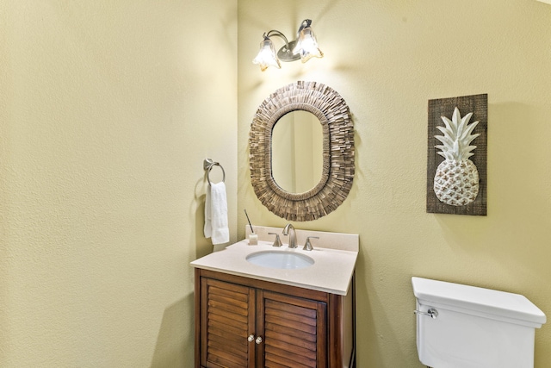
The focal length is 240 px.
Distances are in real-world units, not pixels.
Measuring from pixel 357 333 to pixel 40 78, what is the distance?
1.94 meters

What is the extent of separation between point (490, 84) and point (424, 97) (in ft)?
0.94

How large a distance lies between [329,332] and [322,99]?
1292mm

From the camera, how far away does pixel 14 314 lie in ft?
2.52

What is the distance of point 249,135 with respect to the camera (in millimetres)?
1809

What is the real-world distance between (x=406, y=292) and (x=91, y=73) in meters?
1.87

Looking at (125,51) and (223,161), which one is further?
(223,161)

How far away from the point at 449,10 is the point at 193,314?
2242mm

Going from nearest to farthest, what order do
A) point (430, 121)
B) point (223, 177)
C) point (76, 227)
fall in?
point (76, 227) < point (430, 121) < point (223, 177)

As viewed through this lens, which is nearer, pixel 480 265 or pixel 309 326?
pixel 309 326

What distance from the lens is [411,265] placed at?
1.38 meters

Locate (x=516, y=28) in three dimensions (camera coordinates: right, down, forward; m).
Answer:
(1.18, -0.76, 1.19)

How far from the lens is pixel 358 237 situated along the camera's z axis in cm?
150

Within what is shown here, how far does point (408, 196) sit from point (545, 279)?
69cm

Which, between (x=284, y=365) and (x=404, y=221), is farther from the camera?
(x=404, y=221)

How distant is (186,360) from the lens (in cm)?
141

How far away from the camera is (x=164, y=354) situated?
49.7 inches

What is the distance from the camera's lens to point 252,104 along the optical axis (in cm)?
180

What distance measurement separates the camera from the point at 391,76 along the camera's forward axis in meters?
1.42

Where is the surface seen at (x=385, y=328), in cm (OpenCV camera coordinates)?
(65, 85, 142)

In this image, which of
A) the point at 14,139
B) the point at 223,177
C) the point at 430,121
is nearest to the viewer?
the point at 14,139

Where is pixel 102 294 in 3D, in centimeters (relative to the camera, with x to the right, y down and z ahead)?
(-72, 46, 100)

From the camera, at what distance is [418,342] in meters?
1.23
